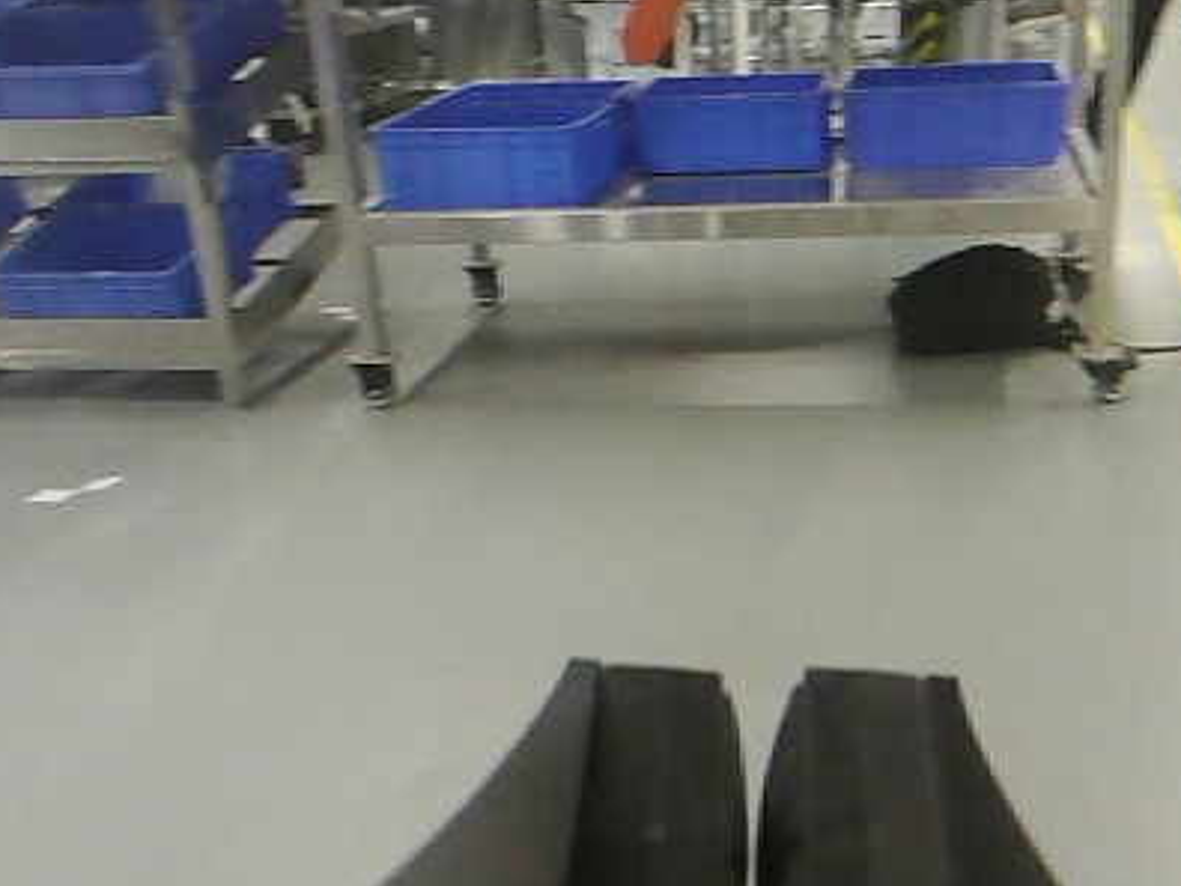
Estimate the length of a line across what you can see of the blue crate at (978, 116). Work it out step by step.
Real size ≈ 41.3 cm
Edge pixels: (848, 116), (1066, 116)
Size in the image = 1066 - 848 = 218 px
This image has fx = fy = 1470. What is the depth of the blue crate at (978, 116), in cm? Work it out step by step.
Distance from the camera = focal length × real size / size in the image = 1470 × 41.3 / 218 = 278.5 cm
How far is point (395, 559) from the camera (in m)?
2.245
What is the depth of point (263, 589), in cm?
218.7
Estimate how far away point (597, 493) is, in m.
2.421
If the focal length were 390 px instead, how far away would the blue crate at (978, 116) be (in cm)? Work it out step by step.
Distance from the camera = focal length × real size / size in the image = 390 × 41.3 / 218 = 73.9 cm
